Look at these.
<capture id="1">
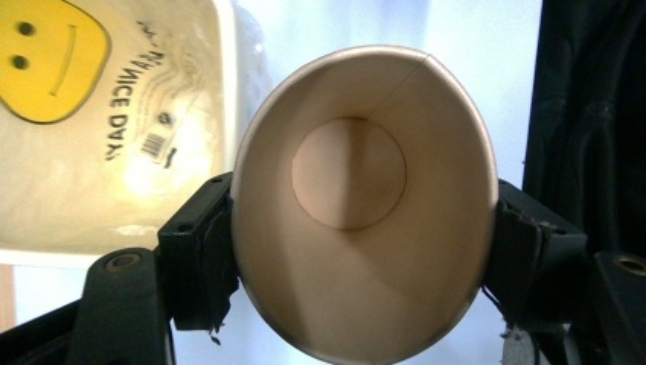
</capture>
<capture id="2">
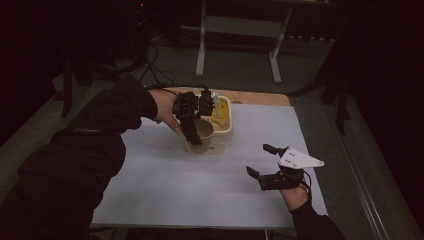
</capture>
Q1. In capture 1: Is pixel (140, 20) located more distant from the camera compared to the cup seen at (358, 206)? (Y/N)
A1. Y

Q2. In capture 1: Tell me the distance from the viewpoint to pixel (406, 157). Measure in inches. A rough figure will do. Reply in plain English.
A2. Relative to the camera, pixel (406, 157) sits at a depth of 5 in.

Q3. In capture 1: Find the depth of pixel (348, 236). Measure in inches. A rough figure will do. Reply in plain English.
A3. The distance from the camera to pixel (348, 236) comes out to 6 in.

